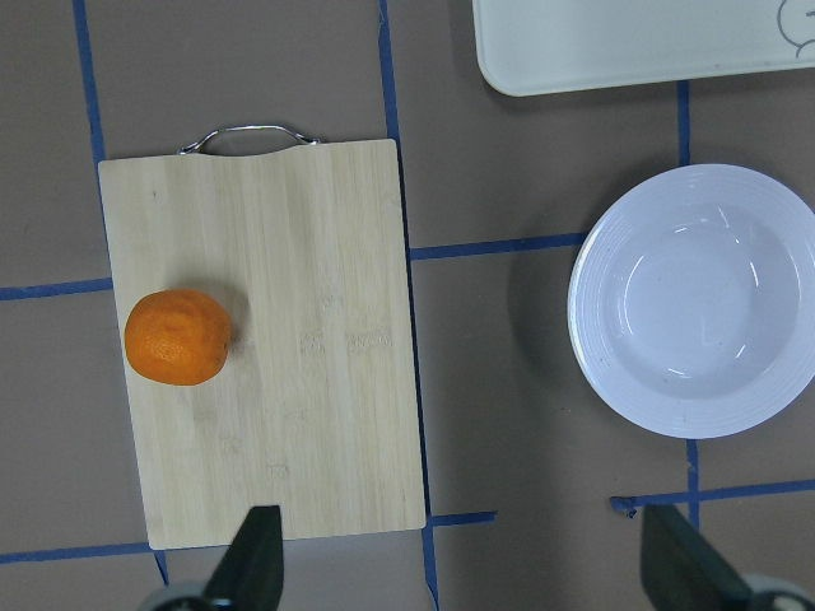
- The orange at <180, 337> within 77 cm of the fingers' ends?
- yes
